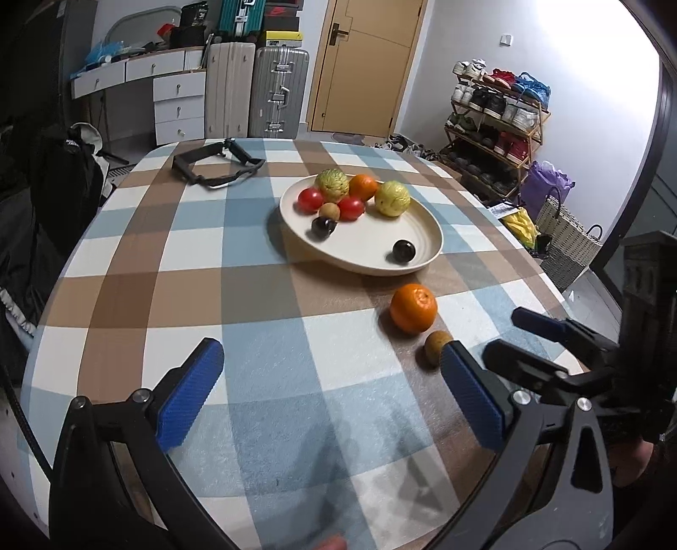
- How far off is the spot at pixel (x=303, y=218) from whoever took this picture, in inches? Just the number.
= 13.7
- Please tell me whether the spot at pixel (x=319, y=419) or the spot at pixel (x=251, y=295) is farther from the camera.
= spot at pixel (x=251, y=295)
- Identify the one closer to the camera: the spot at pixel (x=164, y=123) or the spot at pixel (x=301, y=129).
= spot at pixel (x=164, y=123)
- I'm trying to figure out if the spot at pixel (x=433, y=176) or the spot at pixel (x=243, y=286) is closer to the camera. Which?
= spot at pixel (x=243, y=286)
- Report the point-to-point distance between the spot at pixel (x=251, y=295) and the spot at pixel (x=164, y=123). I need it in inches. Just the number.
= 83.4
